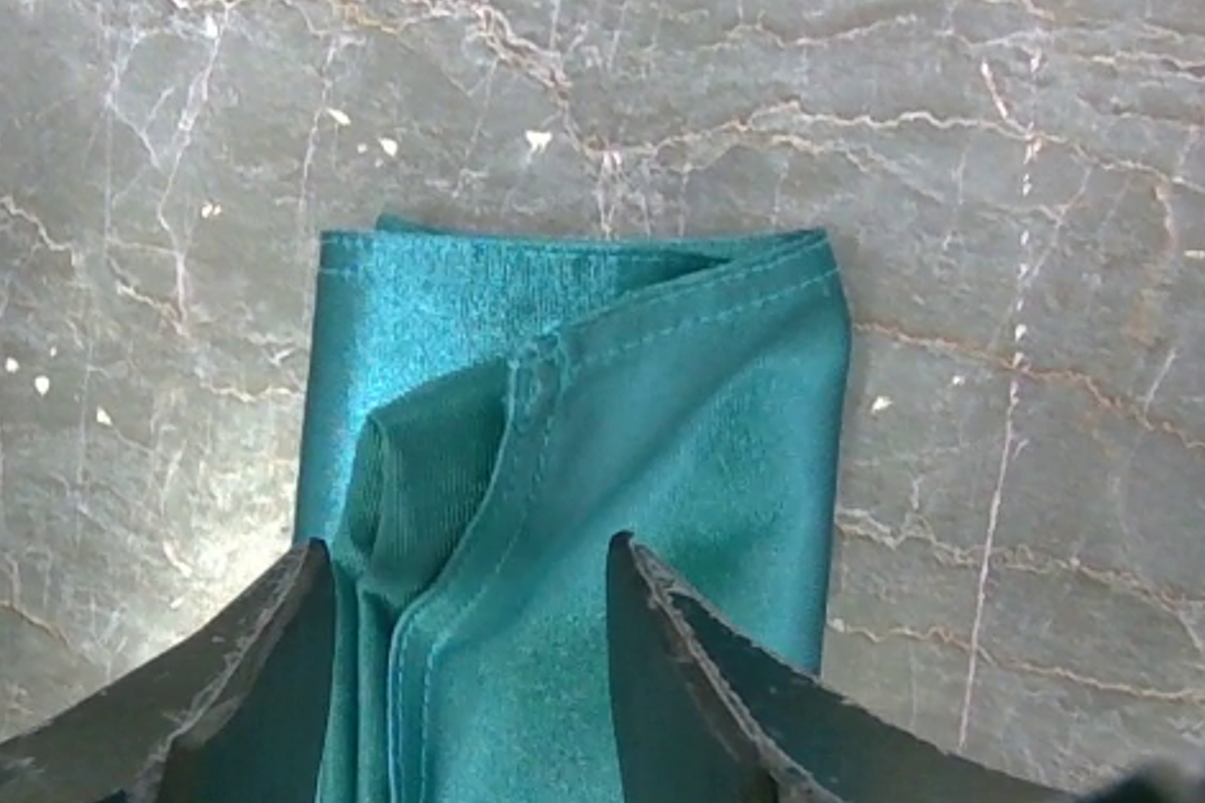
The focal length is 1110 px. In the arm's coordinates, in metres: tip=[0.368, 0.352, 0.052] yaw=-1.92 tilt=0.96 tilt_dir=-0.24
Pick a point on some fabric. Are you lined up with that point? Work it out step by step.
Fabric: at (571, 395)
Where the gripper would land, going straight down: (494, 560)
Offset right in the picture ≈ 0.013 m
Offset up in the picture ≈ 0.026 m
Picture right, in the arm's axes = (cos(yaw), sin(yaw)) = (cos(-1.92), sin(-1.92)) = (-0.342, -0.940)
Picture up, in the arm's axes = (-sin(yaw), cos(yaw)) = (0.940, -0.342)
Move = offset right × picture right + offset up × picture up = 0.013 × (-0.342, -0.940) + 0.026 × (0.940, -0.342) = (0.020, -0.021) m
New position = tip + move = (0.368, 0.352) + (0.020, -0.021) = (0.388, 0.331) m
Length of the move = √(0.020² + (-0.021)²) = 0.029 m
Lined up (within 0.02 m)? 0.029 ≥ 0.02, so no
